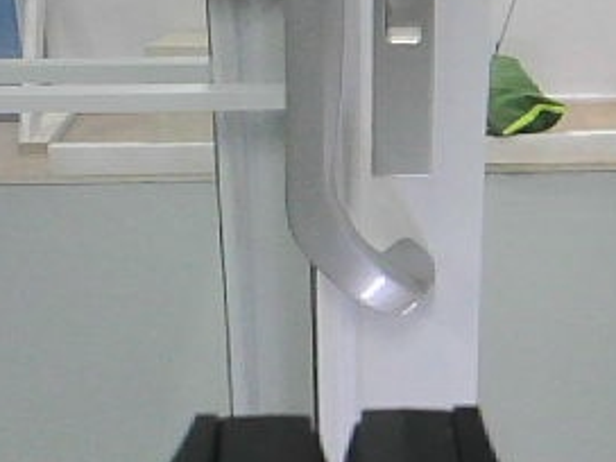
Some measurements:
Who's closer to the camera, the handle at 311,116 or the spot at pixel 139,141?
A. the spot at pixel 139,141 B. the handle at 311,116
B.
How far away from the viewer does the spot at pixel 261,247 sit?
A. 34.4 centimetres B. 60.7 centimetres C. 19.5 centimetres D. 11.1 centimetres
B.
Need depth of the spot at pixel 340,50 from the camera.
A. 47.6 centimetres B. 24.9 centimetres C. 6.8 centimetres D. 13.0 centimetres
A.
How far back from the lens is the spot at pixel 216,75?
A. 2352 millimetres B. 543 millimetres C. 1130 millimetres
B.
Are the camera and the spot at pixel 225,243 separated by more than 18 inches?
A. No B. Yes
B.
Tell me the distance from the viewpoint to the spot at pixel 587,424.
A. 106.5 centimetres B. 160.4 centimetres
B.
